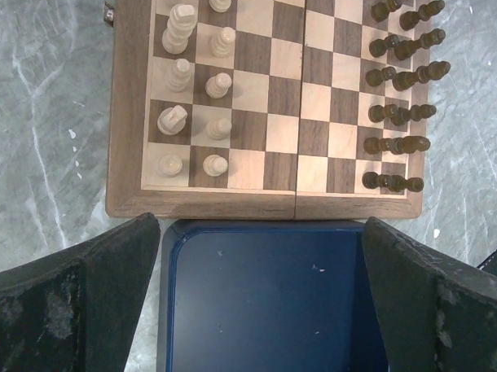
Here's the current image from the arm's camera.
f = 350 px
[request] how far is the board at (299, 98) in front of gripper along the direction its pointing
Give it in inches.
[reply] I'd say 6.2 inches.
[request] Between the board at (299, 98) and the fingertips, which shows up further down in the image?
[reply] In the image, the fingertips appear further down.
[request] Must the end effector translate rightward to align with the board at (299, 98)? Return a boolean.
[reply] true
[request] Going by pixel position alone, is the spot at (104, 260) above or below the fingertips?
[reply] In the picture, the spot at (104, 260) is below the fingertips.
